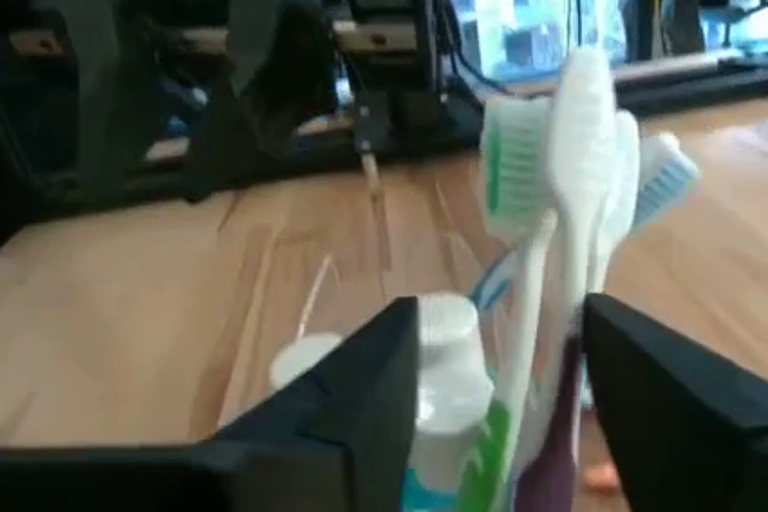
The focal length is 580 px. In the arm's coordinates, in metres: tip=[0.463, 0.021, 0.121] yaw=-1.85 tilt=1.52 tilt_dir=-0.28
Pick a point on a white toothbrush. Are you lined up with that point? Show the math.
White toothbrush: at (575, 199)
Where the gripper would land if lowered vertically: (511, 313)
Gap right in the picture ≈ 0.013 m
Gap up in the picture ≈ 0.002 m
Picture right, in the arm's axes = (cos(yaw), sin(yaw)) = (cos(-1.85), sin(-1.85)) = (-0.276, -0.961)
Picture up, in the arm's axes = (-sin(yaw), cos(yaw)) = (0.961, -0.276)
Move = gap right × picture right + gap up × picture up = 0.013 × (-0.276, -0.961) + 0.002 × (0.961, -0.276) = (-0.002, -0.013) m
Goal = tip + move = (0.463, 0.021) + (-0.002, -0.013) = (0.461, 0.008) m
Distance to move = √((-0.002)² + (-0.013)²) = 0.013 m
Lined up (within 0.02 m)? 0.013 < 0.02, so yes
